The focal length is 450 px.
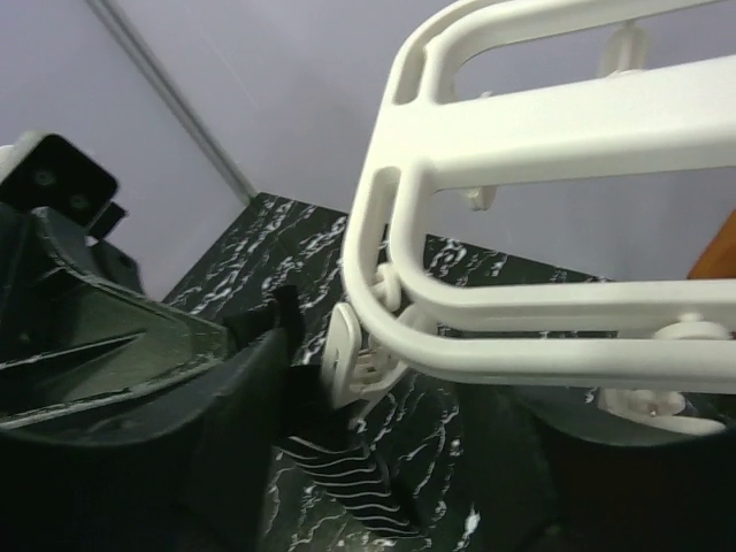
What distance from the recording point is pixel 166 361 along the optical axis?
13.4 cm

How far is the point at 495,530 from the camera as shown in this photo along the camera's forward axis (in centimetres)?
9.3

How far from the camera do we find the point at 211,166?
3.122 ft

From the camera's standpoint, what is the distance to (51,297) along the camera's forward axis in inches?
6.49

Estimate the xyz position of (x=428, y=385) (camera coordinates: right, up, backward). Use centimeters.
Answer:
(7.3, -13.7, -58.8)

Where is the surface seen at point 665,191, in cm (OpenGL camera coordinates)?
(28.7, 8.8, -43.7)

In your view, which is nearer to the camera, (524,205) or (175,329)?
(175,329)

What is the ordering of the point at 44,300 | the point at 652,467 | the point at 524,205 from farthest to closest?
the point at 524,205
the point at 44,300
the point at 652,467

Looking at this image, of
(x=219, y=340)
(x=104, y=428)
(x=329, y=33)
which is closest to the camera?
(x=104, y=428)

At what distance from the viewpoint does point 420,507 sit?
1.645 ft

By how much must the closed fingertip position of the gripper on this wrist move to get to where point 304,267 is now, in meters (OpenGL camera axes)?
(-0.121, 0.044, -0.662)

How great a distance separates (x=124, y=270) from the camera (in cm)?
20.6

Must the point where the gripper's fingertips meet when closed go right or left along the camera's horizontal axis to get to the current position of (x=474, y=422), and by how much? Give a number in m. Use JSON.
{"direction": "right", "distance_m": 0.027}

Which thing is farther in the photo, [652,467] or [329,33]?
[329,33]

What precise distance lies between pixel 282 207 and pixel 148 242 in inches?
10.76

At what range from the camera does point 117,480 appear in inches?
1.99

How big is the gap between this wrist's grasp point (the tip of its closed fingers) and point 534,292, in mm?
67

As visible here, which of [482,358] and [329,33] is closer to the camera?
[482,358]

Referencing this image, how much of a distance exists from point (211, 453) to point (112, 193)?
8.12 inches

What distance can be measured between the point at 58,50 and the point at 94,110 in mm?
97

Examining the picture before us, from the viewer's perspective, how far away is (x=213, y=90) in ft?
2.508

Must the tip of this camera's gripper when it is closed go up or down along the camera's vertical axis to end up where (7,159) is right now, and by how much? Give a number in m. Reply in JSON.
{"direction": "up", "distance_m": 0.075}

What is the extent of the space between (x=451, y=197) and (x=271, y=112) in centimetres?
32.0

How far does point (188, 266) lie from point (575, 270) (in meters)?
0.741

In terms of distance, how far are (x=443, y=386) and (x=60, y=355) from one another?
0.489 meters

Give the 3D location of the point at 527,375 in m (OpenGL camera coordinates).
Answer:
(0.030, -0.018, -0.088)

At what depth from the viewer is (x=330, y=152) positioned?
2.348ft
